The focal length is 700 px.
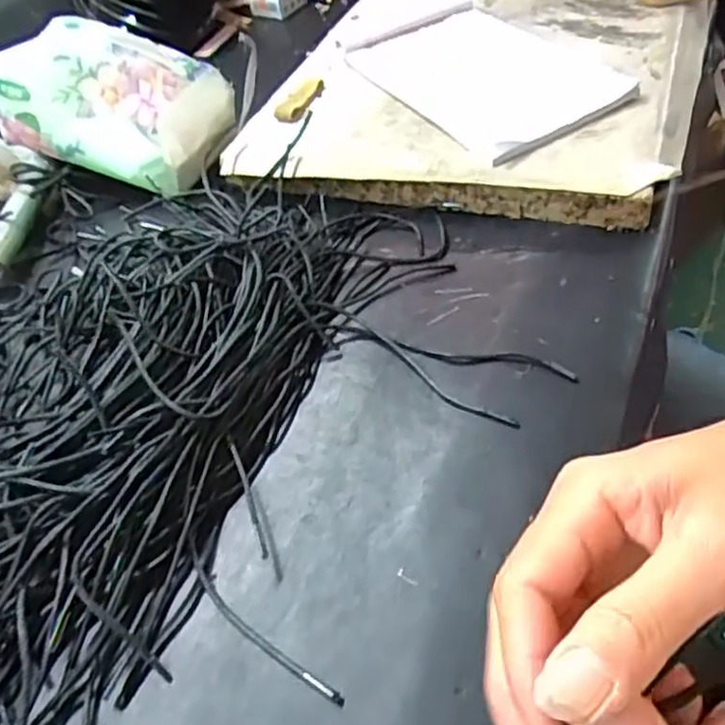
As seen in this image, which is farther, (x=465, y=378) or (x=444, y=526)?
(x=465, y=378)

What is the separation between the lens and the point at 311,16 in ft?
2.363

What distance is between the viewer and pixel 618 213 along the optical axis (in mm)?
406

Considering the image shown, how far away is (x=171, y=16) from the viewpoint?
0.682 metres

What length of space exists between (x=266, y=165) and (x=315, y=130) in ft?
0.152

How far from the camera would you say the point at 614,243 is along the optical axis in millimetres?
407

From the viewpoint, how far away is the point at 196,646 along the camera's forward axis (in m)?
0.295

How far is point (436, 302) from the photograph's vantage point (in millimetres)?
402

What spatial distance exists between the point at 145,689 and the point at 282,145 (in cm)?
35.1

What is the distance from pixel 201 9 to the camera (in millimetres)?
694

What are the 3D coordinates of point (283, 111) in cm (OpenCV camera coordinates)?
(-5.9, -18.7, 51.7)

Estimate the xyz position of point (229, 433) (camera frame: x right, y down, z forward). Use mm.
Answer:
(-63, 33, 344)

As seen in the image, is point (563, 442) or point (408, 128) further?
point (408, 128)

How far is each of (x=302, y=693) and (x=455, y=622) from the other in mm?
63

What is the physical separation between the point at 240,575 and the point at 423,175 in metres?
0.266

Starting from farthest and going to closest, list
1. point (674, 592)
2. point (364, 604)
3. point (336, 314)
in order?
1. point (336, 314)
2. point (364, 604)
3. point (674, 592)

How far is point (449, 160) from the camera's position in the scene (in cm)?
45.0

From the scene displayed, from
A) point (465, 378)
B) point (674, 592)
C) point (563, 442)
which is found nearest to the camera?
point (674, 592)

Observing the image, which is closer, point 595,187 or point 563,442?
point 563,442

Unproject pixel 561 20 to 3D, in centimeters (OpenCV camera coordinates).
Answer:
(16.8, -28.9, 56.3)

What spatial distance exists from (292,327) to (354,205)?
0.140 meters

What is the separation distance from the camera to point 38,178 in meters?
0.520

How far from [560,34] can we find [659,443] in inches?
18.26
